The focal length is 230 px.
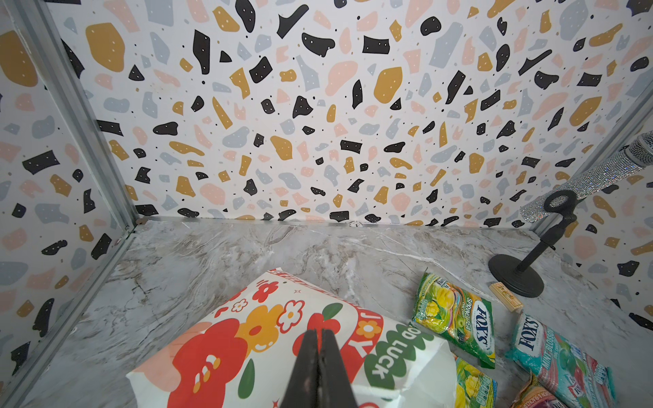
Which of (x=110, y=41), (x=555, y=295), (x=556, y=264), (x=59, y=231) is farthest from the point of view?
(x=556, y=264)

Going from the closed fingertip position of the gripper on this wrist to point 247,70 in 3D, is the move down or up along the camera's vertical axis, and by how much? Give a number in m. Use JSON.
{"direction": "up", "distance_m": 0.302}

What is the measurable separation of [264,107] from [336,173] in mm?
218

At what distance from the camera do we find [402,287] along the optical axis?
497 mm

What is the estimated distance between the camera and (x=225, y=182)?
21.67 inches

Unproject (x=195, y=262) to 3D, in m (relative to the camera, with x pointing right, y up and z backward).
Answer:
(-0.266, -0.091, -0.478)

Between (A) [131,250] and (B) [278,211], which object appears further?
(B) [278,211]

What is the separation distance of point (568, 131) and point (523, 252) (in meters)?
0.308

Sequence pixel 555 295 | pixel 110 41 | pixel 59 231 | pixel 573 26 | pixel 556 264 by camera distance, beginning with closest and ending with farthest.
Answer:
pixel 110 41
pixel 59 231
pixel 573 26
pixel 555 295
pixel 556 264

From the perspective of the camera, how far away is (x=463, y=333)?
15.86 inches

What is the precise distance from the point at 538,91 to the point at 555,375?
1.735ft

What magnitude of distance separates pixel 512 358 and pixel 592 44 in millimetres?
602

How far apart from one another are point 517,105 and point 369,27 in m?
0.389

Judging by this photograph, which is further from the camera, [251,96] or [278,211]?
[278,211]

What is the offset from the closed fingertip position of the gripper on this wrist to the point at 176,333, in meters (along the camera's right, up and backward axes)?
(-0.239, -0.128, -0.278)

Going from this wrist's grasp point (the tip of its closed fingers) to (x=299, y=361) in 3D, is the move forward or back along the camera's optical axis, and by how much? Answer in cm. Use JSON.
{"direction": "back", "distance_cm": 1.8}

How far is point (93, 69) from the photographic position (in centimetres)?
39.1

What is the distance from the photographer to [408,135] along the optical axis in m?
0.535

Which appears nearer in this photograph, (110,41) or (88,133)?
(110,41)

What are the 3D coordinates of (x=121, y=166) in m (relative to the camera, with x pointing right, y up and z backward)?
(-0.435, 0.101, -0.494)

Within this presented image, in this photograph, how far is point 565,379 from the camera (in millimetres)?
365

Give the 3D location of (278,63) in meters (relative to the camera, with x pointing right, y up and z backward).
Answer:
(-0.081, 0.263, -0.422)

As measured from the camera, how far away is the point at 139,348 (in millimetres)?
350

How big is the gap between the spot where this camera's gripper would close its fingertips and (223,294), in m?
0.394

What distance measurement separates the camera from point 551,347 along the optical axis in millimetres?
398

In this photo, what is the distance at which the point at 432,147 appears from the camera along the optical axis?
1.841 feet

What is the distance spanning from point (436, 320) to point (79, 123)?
0.725m
